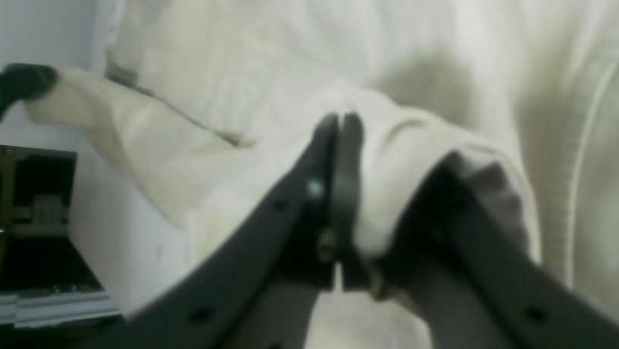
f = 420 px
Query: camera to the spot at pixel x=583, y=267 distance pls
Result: ~5.0 in
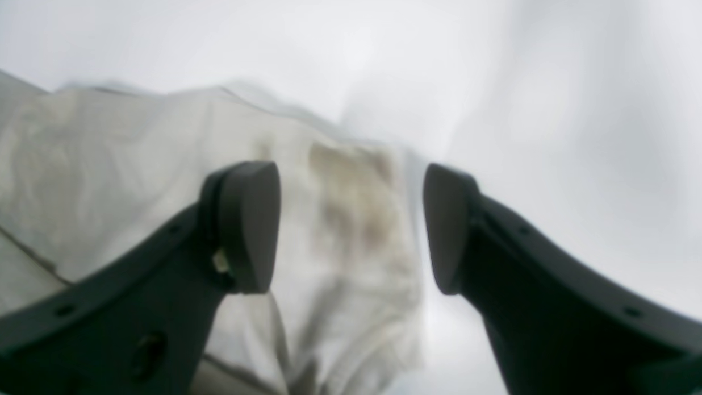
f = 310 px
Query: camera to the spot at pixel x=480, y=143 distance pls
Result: ~6.4 in
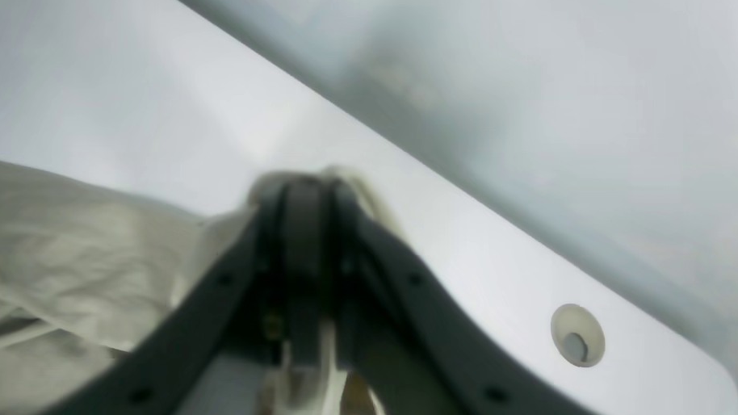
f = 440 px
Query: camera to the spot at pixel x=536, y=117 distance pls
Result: ~22.7 in
